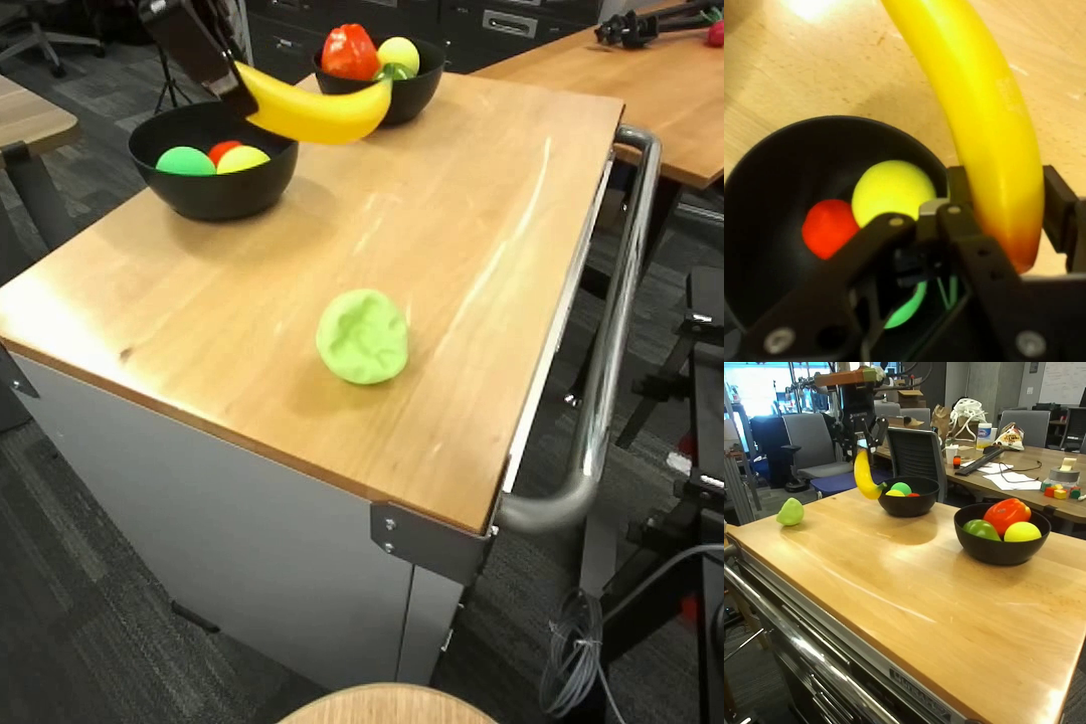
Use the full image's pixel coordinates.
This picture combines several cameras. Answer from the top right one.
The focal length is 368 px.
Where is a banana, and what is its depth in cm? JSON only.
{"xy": [987, 115], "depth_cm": 14.5}
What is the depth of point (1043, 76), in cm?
29.1
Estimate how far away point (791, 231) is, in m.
0.284
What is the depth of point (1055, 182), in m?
0.155
